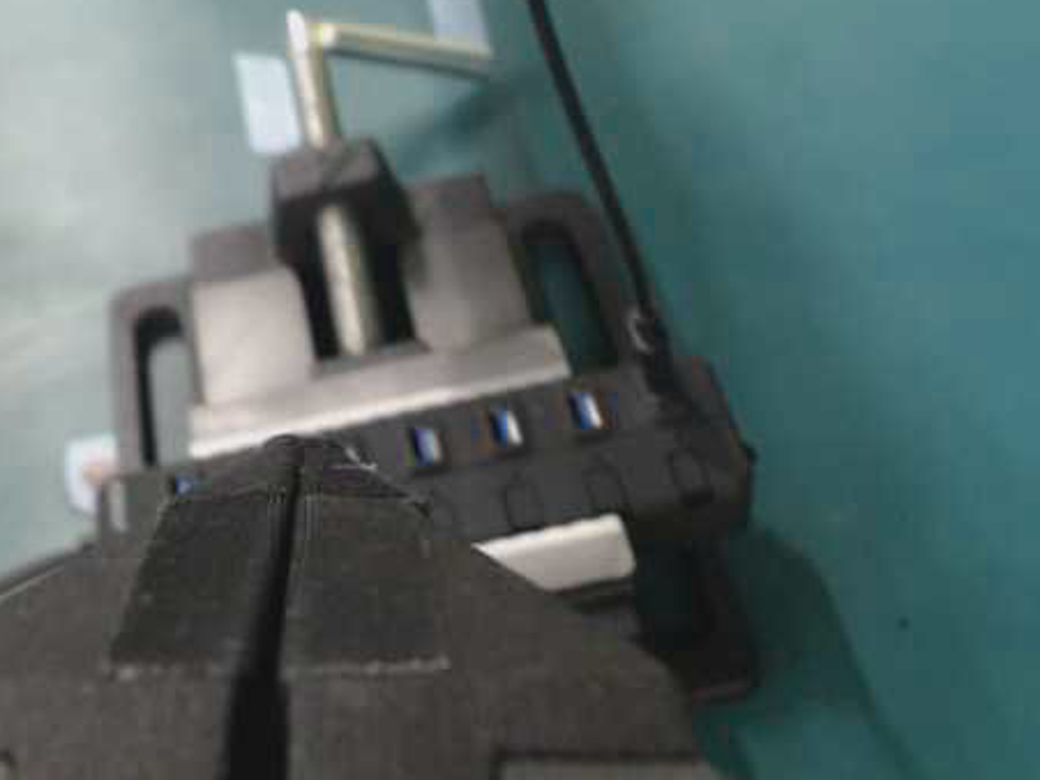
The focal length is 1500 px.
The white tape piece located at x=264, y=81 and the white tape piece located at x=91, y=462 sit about 177 mm from each other.
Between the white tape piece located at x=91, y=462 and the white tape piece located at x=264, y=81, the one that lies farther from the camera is the white tape piece located at x=264, y=81.
